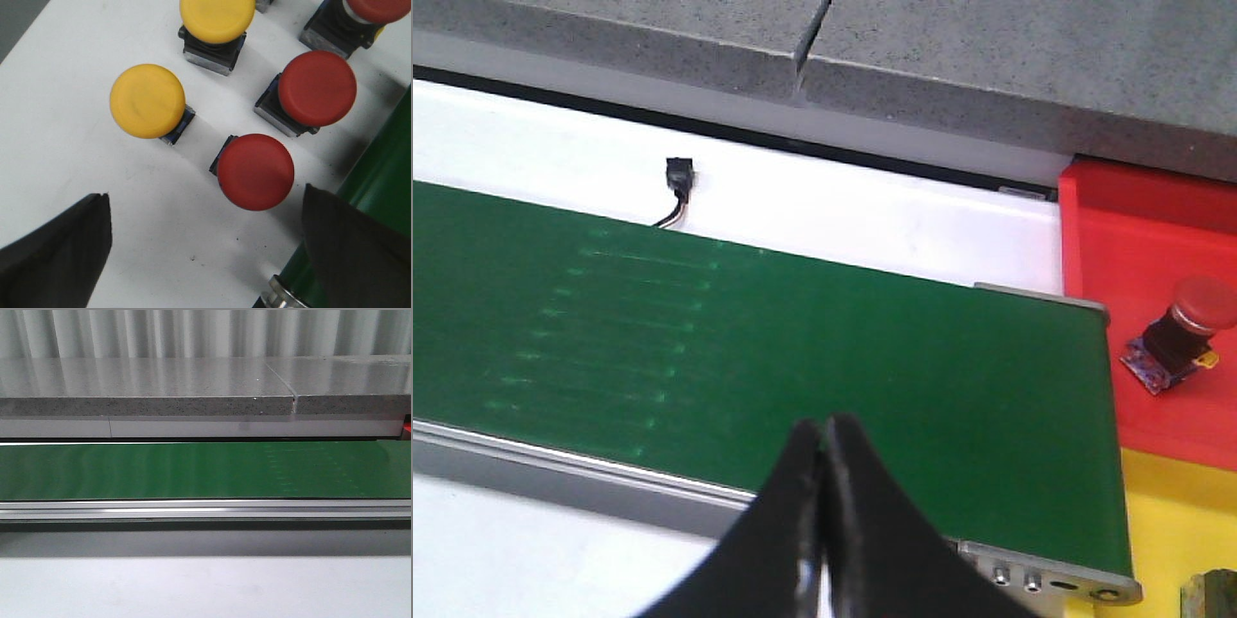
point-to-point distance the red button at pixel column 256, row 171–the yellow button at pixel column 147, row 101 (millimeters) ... 64
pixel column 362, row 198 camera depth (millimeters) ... 160
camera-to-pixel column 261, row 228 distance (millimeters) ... 227
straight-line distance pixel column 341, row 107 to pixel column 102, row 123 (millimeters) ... 161
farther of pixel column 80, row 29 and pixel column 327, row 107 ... pixel column 80, row 29
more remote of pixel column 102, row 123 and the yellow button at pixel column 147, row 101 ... pixel column 102, row 123
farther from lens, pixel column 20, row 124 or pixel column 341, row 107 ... pixel column 20, row 124
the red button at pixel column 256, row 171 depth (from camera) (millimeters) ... 154
